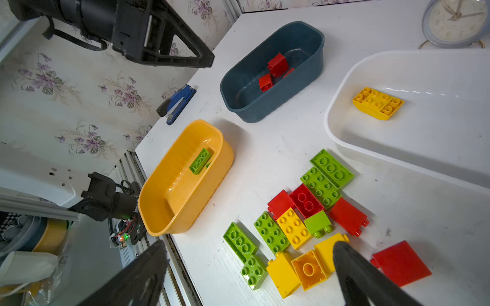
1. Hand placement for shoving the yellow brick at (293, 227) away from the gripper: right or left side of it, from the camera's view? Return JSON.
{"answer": "left"}
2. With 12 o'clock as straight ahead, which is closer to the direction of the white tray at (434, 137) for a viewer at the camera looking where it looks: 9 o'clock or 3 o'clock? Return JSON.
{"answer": "3 o'clock"}
